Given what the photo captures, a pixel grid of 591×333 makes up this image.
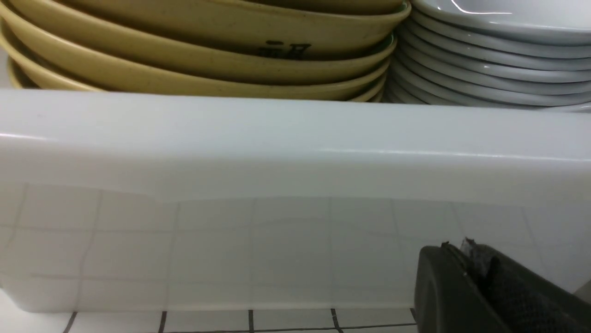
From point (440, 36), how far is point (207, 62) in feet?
0.407

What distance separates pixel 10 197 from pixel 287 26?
4.97 inches

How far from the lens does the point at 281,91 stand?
0.654 feet

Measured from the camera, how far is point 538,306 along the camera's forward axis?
0.267 ft

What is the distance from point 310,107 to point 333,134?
15 mm

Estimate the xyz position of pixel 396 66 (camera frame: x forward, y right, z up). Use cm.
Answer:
(26.0, 6.2, 6.5)

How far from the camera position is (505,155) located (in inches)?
5.25

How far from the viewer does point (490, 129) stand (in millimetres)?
141

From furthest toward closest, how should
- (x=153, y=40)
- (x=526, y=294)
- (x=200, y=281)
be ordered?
(x=200, y=281), (x=153, y=40), (x=526, y=294)

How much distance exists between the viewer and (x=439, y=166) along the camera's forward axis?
0.132 meters

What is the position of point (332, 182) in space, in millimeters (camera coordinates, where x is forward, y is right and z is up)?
(133, 11, -3)

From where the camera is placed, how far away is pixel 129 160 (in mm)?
124

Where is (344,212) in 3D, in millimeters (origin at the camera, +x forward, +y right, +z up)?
(170, 19, -17)

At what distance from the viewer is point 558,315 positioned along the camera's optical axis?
7.8cm

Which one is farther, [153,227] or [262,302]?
[262,302]

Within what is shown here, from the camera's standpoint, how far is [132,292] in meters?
0.225

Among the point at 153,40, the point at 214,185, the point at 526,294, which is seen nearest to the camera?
the point at 526,294

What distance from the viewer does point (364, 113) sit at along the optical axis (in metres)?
0.142

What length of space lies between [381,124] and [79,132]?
0.309 feet

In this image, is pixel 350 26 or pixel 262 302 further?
pixel 262 302

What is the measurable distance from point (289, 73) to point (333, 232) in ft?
0.252

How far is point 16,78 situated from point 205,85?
11.0 cm

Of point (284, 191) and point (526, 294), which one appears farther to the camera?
point (284, 191)
